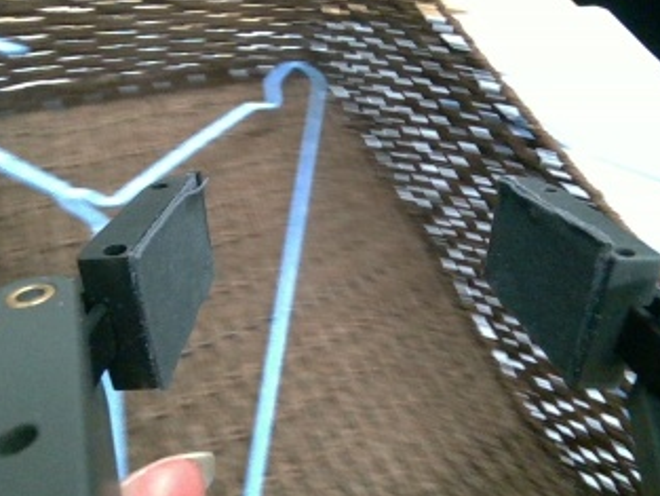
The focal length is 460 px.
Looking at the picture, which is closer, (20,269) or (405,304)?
(20,269)

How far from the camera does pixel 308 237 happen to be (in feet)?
0.935

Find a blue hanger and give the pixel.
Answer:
(285, 302)

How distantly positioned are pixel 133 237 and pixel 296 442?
0.563ft

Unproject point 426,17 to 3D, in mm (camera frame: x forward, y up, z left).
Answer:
(264, 133, -56)

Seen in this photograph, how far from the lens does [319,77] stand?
0.362 metres

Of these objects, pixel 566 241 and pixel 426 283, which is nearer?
pixel 566 241

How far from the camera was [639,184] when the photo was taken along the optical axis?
45.0 cm

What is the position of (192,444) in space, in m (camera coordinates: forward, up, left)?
(0.207, -0.089, 0.062)

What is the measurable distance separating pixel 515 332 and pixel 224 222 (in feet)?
0.595

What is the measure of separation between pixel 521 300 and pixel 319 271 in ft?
0.591

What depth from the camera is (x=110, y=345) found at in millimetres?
78

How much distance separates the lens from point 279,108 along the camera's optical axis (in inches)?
13.10

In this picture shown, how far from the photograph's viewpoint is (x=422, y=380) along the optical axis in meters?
0.259

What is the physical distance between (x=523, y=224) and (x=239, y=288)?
0.180 meters

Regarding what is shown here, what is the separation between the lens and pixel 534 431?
10.36 inches

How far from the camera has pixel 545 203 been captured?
0.094 m

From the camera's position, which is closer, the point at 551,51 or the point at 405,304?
the point at 405,304
